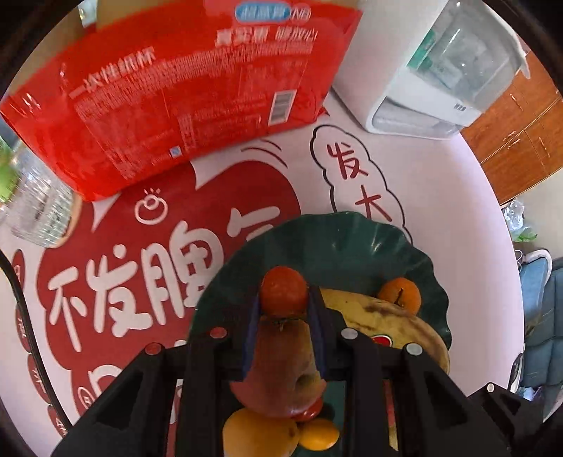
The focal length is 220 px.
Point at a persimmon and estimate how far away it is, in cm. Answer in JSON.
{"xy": [283, 291], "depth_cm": 10.7}
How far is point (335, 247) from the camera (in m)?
0.167
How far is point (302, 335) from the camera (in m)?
0.108
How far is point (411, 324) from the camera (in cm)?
11.5
